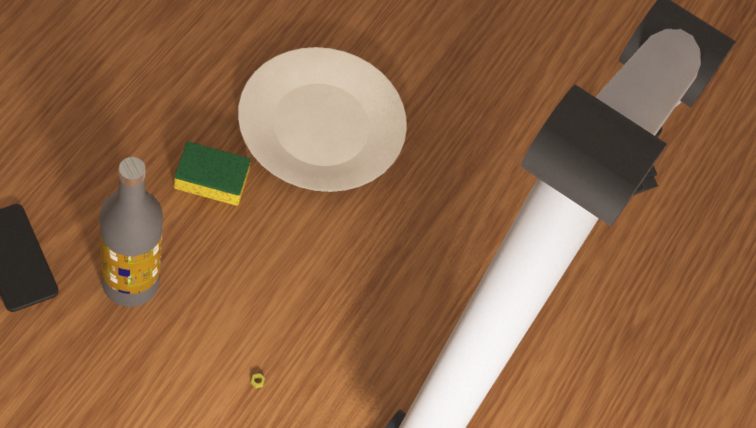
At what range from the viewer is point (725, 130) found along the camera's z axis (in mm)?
2174

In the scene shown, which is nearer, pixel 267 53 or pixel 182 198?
pixel 182 198

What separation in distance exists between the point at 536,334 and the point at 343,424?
304 millimetres

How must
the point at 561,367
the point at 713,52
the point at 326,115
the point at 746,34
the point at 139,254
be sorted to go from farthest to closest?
the point at 746,34 > the point at 326,115 > the point at 561,367 > the point at 139,254 > the point at 713,52

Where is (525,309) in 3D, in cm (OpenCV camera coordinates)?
(14.3, 9.3, 137.9)

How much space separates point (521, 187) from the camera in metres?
2.066

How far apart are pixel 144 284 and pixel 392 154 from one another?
418 millimetres

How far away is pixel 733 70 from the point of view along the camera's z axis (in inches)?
87.86

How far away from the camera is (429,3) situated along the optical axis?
2.200 metres

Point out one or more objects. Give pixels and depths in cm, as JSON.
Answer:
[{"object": "plate", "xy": [322, 119], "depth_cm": 206.3}, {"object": "phone", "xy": [22, 262], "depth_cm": 187.8}]

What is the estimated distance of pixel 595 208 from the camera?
1.214m

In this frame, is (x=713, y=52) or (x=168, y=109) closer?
(x=713, y=52)

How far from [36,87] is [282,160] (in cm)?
36.5

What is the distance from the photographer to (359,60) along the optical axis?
6.895 feet

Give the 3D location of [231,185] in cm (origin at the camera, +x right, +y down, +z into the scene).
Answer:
(-20.2, -4.0, 195.2)

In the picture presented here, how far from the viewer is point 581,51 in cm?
220.3

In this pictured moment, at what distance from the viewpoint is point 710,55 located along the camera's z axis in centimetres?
150.4

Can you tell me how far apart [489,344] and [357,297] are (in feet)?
1.728
